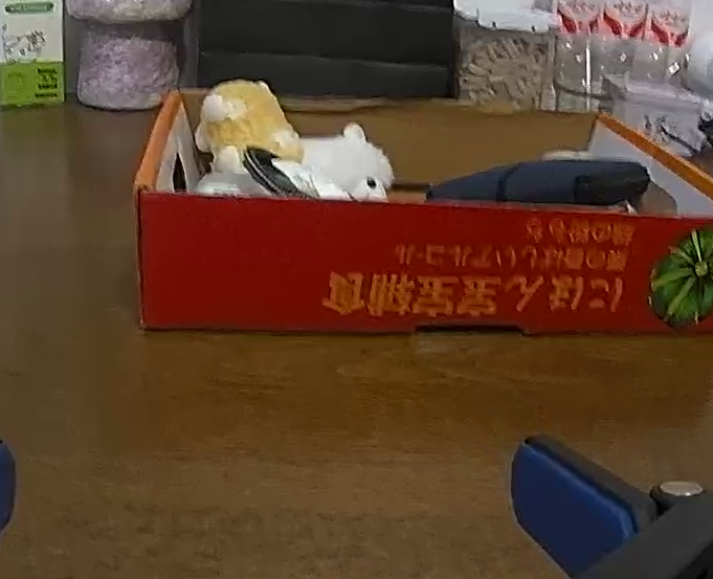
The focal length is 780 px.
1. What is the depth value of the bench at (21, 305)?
Maybe 15.0 in.
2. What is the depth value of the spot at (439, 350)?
Maybe 14.9 in.
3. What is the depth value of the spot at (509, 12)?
Maybe 30.0 in.
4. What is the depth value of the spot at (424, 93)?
Maybe 30.7 in.
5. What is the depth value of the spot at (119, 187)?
Maybe 21.9 in.
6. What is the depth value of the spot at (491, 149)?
Maybe 23.0 in.
